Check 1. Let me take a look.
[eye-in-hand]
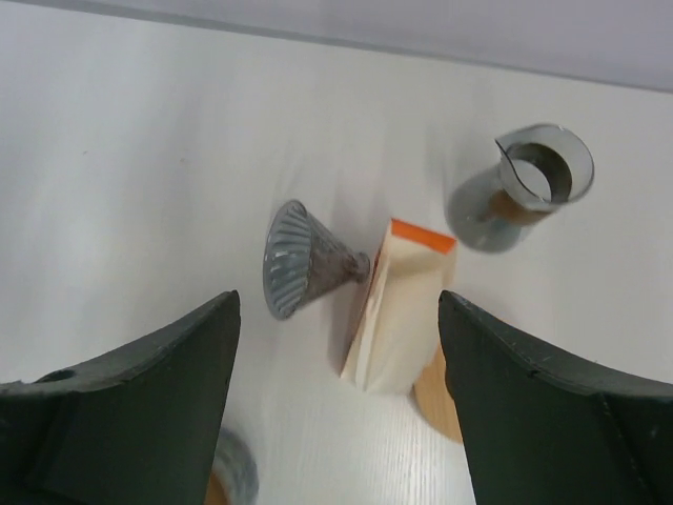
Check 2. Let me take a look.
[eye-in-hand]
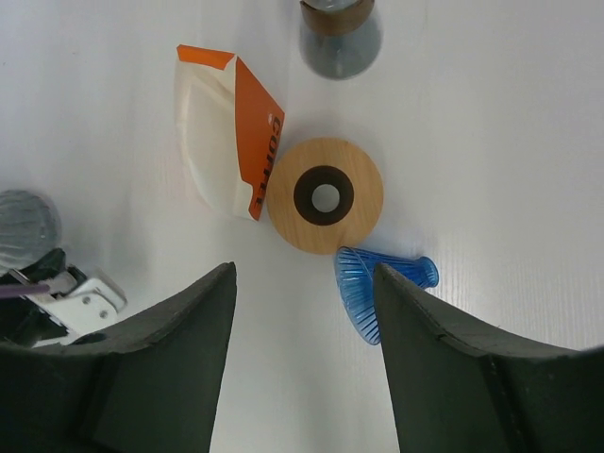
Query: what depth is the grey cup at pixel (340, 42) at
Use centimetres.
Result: about 35 centimetres
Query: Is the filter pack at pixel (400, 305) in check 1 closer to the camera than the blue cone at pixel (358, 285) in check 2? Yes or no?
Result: yes
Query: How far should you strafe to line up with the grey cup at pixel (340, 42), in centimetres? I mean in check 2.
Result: 3 centimetres right
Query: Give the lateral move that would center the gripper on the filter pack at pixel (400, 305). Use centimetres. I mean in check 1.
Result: 5 centimetres right
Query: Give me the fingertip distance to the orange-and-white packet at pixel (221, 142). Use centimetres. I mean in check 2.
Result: about 22 centimetres
